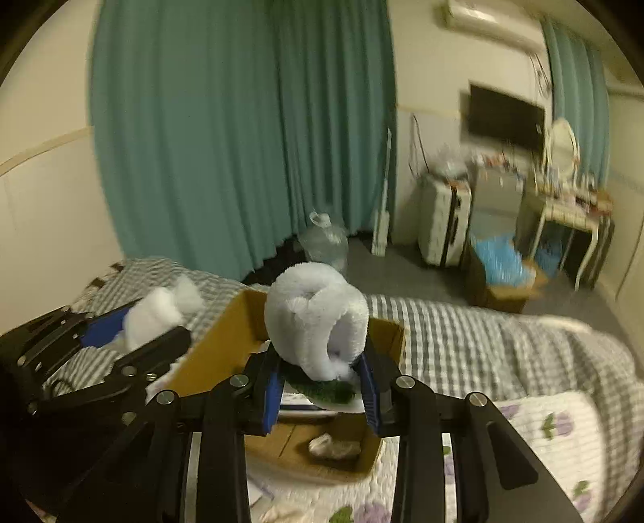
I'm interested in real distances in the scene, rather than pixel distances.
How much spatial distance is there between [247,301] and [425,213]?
1.64 metres

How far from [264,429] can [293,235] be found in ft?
6.78

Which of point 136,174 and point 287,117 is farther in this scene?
point 287,117

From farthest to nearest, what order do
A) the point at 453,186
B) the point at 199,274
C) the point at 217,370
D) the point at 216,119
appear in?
the point at 453,186, the point at 216,119, the point at 199,274, the point at 217,370

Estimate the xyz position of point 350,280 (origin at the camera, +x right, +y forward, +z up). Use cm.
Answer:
(19.6, 164.0, -6.8)

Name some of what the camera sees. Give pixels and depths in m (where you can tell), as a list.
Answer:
- box [225,345]: 0.295 m
- floral quilt [543,435]
- white fuzzy plush toy [318,322]: 0.077 m
- sock [154,316]: 0.136 m

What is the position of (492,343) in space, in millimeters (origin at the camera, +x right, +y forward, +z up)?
(286, 331, -123)

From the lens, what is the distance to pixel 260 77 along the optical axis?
1.29 m

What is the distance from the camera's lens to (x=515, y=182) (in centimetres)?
118.9

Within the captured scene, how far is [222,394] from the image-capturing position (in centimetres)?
7.0

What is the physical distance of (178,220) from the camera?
941 mm

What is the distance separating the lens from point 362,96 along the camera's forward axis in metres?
1.54

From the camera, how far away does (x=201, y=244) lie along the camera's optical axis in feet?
3.62

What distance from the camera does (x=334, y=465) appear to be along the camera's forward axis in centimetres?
22.2

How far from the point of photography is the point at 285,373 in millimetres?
98

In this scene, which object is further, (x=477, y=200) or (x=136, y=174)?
(x=477, y=200)

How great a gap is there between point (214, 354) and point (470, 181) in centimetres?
166.2

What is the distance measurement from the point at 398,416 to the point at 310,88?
2.07 m
